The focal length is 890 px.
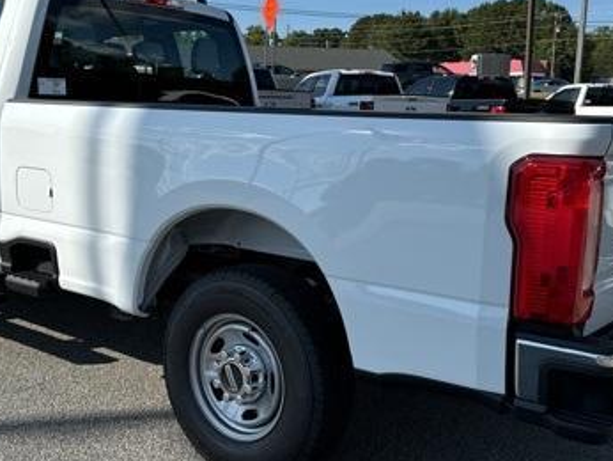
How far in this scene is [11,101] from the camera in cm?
431

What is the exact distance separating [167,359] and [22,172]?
121cm

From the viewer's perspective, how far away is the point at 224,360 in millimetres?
3663

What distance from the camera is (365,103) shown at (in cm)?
1705

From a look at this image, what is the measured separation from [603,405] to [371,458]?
1379mm

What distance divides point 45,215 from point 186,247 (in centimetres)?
77

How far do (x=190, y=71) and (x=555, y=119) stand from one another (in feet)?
10.2

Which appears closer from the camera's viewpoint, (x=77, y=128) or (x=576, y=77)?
(x=77, y=128)

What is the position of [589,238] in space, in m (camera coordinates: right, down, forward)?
(0.86, 0.02, 2.76)

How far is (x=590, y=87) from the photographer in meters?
22.2

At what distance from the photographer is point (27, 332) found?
5.45 metres

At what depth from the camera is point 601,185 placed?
2.75m

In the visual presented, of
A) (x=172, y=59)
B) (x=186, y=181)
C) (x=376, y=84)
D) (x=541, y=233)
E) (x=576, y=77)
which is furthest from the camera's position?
(x=576, y=77)

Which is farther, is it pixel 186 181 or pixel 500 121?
pixel 186 181

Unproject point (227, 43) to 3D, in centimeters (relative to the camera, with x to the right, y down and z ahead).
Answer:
(-51, -121, 571)

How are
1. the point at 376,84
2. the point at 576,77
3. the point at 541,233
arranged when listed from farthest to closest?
1. the point at 576,77
2. the point at 376,84
3. the point at 541,233

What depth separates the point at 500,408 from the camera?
117 inches

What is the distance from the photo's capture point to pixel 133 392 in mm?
4596

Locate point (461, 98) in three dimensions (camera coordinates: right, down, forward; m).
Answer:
(3.35, -2.87, 19.45)

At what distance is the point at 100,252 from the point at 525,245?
1.98 metres

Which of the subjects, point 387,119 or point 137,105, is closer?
point 387,119

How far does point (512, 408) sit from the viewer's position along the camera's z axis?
9.47 feet

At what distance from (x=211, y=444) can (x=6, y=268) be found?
1500 mm
